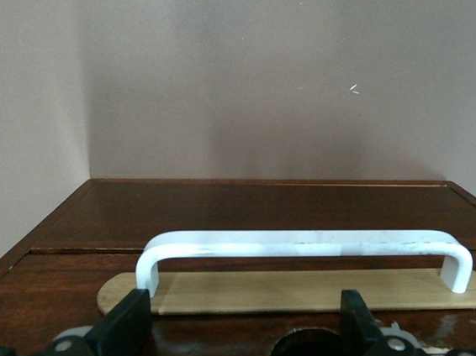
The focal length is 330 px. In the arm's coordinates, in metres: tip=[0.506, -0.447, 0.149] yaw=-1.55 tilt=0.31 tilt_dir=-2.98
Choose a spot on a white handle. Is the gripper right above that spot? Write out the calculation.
White handle: at (177, 243)
Going straight down, the gripper lands at: (244, 307)
Offset right in the image: about -0.029 m
Offset up in the image: about 0.038 m
Image right, in the arm's axes = (cos(yaw), sin(yaw)) = (cos(-1.55), sin(-1.55)) = (0.021, -1.000)
Image up, in the arm's axes = (-sin(yaw), cos(yaw)) = (1.000, 0.021)
Move = offset right * image right + offset up * image up = -0.029 * (0.021, -1.000) + 0.038 * (1.000, 0.021) = (0.037, 0.030) m
New position = tip + move = (0.506, -0.447) + (0.037, 0.030) = (0.543, -0.417) m
Length of the move = sqrt(0.037^2 + 0.030^2) = 0.048 m
Lined up (within 0.02 m)? 0.048 >= 0.02, so no
